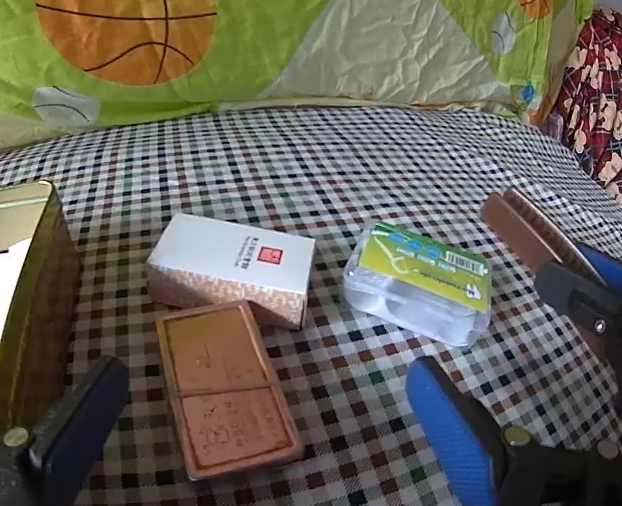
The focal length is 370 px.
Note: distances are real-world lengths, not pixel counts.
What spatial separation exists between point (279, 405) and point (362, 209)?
0.16 m

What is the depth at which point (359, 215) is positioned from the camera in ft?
0.81

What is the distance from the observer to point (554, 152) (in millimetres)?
436

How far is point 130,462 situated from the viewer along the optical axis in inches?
4.30

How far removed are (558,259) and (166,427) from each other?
0.571 ft

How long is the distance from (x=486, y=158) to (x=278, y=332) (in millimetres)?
310

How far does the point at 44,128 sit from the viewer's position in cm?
26.6

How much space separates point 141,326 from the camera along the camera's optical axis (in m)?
0.16

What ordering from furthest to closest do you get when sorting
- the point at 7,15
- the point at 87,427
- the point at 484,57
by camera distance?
the point at 484,57 > the point at 7,15 > the point at 87,427

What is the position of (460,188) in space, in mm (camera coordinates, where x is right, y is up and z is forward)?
(135, 57, 305)

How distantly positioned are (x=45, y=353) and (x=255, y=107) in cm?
31.0

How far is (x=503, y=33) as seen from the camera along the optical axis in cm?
40.2

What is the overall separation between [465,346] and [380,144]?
0.22m

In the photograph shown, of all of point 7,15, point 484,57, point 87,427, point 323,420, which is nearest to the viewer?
point 87,427

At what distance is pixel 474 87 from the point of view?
1.456ft

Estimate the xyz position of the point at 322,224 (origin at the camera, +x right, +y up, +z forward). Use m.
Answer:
(0.008, 0.018, 0.235)

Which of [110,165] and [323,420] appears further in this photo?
[110,165]

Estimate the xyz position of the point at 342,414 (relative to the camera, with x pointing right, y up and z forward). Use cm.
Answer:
(1.4, -6.7, 14.1)

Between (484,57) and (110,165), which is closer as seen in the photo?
(110,165)

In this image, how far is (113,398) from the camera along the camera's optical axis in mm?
89

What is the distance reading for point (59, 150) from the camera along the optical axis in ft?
0.88

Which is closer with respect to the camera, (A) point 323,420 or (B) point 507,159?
(A) point 323,420

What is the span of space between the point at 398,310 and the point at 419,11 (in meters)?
0.35
